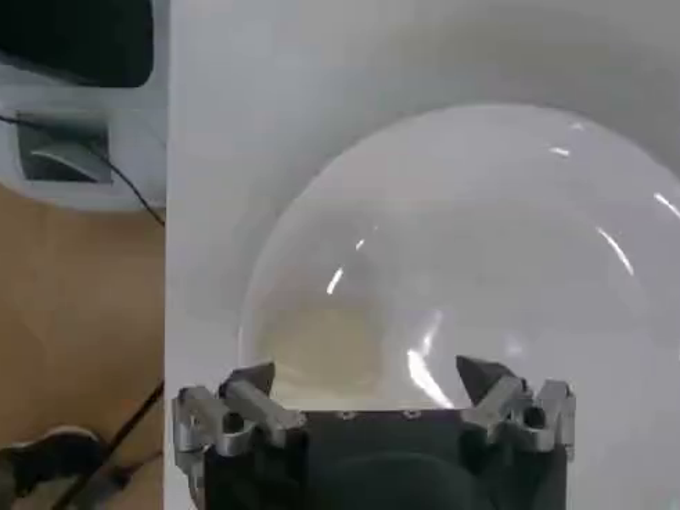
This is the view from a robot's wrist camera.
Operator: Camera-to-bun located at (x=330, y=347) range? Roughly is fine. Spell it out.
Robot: Twelve inches.
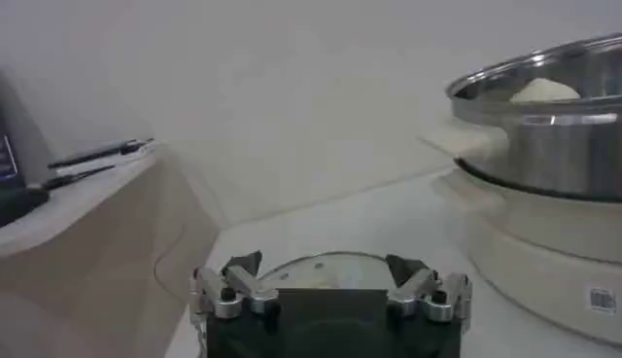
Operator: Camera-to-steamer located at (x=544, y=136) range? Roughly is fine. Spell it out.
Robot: Nine inches.
